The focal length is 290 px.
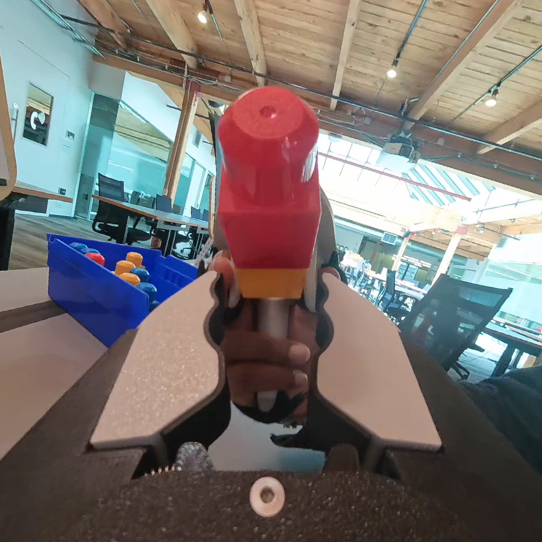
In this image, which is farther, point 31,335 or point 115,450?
point 31,335

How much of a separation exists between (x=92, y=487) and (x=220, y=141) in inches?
3.32

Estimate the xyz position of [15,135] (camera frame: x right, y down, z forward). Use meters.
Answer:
(-3.806, -1.980, 4.576)

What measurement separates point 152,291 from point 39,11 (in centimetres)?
631.2

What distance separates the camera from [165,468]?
62 millimetres

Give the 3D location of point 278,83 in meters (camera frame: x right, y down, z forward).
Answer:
(0.125, -2.904, 4.871)

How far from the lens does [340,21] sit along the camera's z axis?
359.5 cm

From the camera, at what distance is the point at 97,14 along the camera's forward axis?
4.676 meters

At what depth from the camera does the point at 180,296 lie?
0.350 ft

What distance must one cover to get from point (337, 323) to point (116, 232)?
146.11 inches

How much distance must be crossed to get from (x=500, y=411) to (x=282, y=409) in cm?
24.7

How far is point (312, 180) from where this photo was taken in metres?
0.093

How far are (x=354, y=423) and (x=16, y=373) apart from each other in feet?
1.171

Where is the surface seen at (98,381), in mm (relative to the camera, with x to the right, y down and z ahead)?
(-43, 28, 71)

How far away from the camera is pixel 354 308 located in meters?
0.102

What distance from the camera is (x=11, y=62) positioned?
14.150 feet

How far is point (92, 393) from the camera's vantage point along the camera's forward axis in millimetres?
68

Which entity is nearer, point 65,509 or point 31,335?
point 65,509

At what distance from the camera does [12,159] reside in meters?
0.321
